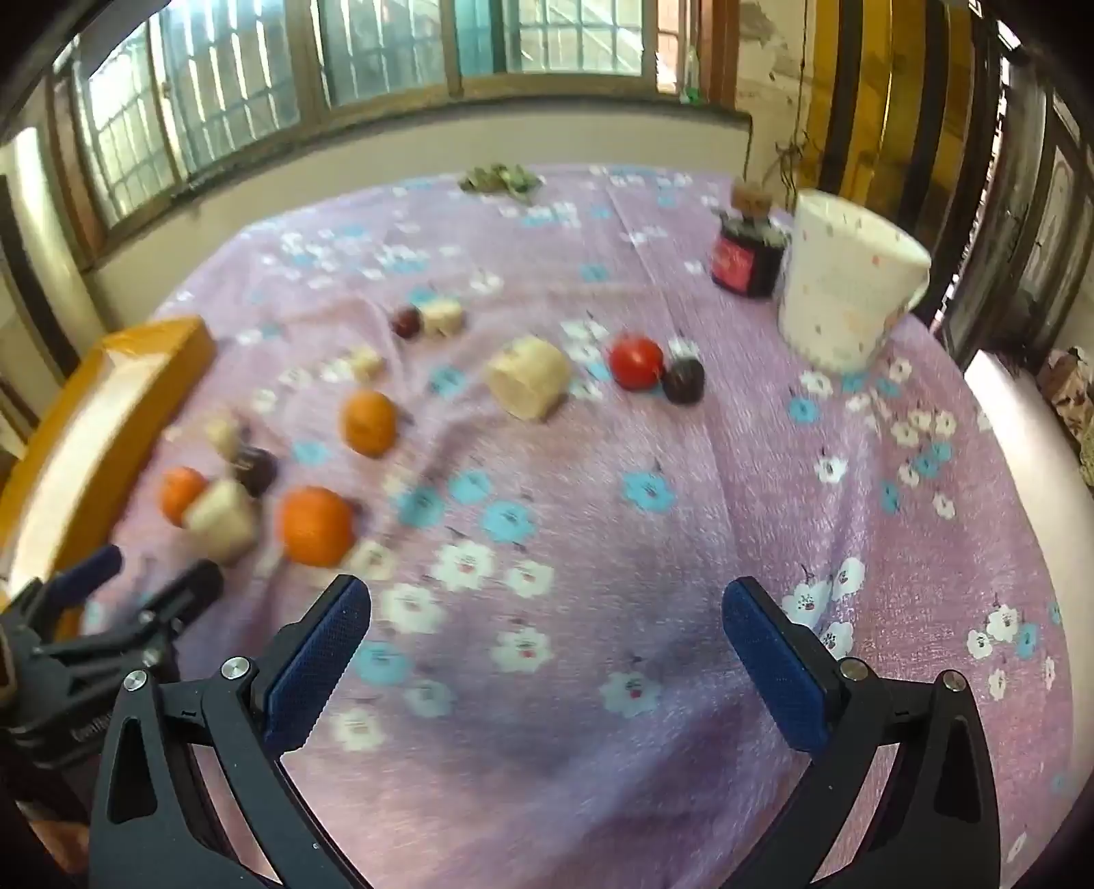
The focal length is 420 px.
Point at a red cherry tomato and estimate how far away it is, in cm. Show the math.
Position in the image: (636, 362)
Endpoints: (608, 362), (663, 362)
Size in pixels = 663 − 608 = 55 px
Physical size ≈ 2.9 cm
Depth = focal length × physical size / size in pixels = 420 × 2.9 / 55 = 22.1 cm
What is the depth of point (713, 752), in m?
0.111
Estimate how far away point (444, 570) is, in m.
0.164
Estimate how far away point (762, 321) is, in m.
0.268
